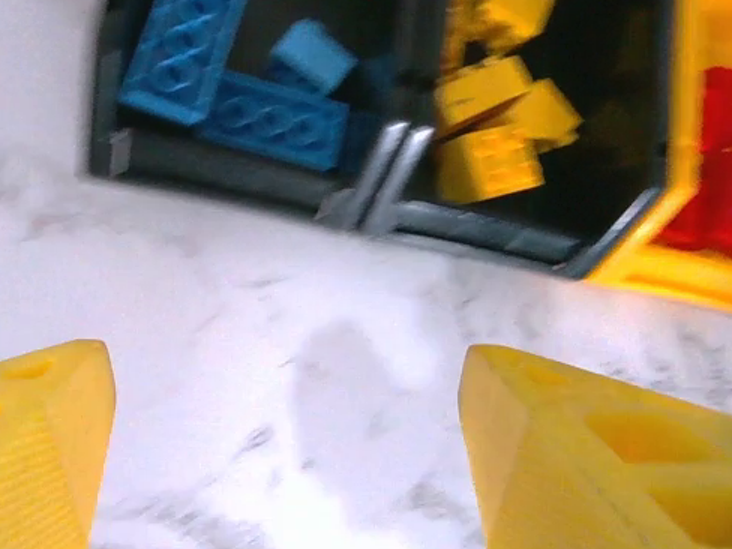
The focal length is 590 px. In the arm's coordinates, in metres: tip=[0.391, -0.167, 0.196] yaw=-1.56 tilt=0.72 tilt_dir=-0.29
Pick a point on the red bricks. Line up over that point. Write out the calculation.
Red bricks: at (726, 179)
Going straight down, the gripper lands at: (189, 319)
Error right in the picture ≈ 0.265 m
Error up in the picture ≈ 0.071 m
Picture right, in the arm's axes = (cos(yaw), sin(yaw)) = (cos(-1.56), sin(-1.56)) = (0.011, -1.000)
Picture up, in the arm's axes = (-sin(yaw), cos(yaw)) = (1.000, 0.011)
Move = error right × picture right + error up × picture up = 0.265 × (0.011, -1.000) + 0.071 × (1.000, 0.011) = (0.074, -0.264) m
Goal = tip + move = (0.391, -0.167) + (0.074, -0.264) = (0.465, -0.431) m
Length of the move = √(0.074² + (-0.264)²) = 0.274 m
Lined up before the move (within 0.02 m)? 0.274 ≥ 0.02, so no
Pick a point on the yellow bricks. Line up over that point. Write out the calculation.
Yellow bricks: at (501, 89)
Going straight down, the gripper lands at: (189, 319)
Error right in the picture ≈ 0.144 m
Error up in the picture ≈ 0.111 m
Picture right, in the arm's axes = (cos(yaw), sin(yaw)) = (cos(-1.56), sin(-1.56)) = (0.011, -1.000)
Picture up, in the arm's axes = (-sin(yaw), cos(yaw)) = (1.000, 0.011)
Move = error right × picture right + error up × picture up = 0.144 × (0.011, -1.000) + 0.111 × (1.000, 0.011) = (0.113, -0.143) m
Goal = tip + move = (0.391, -0.167) + (0.113, -0.143) = (0.504, -0.310) m
Length of the move = √(0.113² + (-0.143)²) = 0.182 m
Lined up before the move (within 0.02 m)? 0.182 ≥ 0.02, so no
